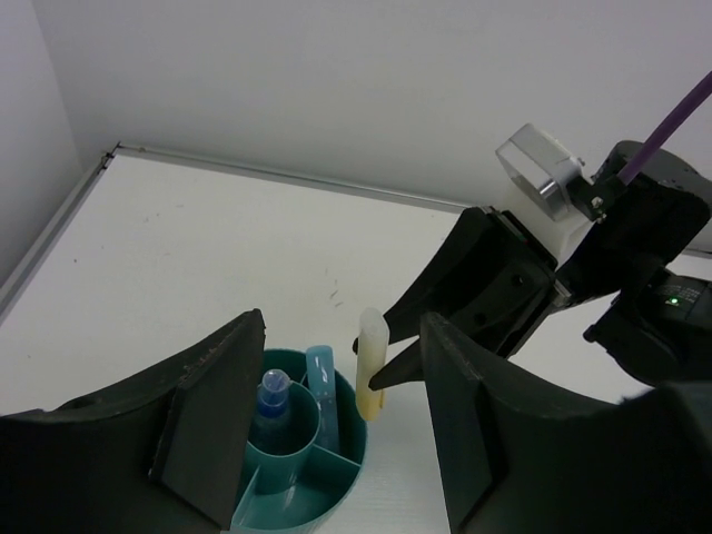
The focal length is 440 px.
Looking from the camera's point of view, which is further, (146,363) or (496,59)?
(496,59)

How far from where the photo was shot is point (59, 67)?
1.985 feet

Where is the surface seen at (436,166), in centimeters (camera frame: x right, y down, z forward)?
(13.1, -17.4, 74.5)

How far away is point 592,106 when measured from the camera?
67.6cm

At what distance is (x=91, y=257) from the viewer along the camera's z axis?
524 millimetres

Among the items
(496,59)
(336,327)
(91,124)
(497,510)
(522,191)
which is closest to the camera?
(497,510)

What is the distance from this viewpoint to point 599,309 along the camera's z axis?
2.118ft

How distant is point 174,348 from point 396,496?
0.276 meters

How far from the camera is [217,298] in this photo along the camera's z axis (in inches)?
20.59

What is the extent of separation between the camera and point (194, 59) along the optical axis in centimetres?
60.6

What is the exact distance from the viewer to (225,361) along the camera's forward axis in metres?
0.108

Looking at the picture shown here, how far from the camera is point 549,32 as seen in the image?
0.596m

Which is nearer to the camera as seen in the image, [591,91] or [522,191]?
[522,191]

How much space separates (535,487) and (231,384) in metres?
0.080

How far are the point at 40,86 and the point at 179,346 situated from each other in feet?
1.383

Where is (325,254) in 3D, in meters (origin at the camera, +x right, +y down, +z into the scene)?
(-0.048, -0.019, 0.608)

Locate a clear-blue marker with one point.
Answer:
(270, 401)

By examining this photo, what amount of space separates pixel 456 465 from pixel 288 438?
10.65 inches
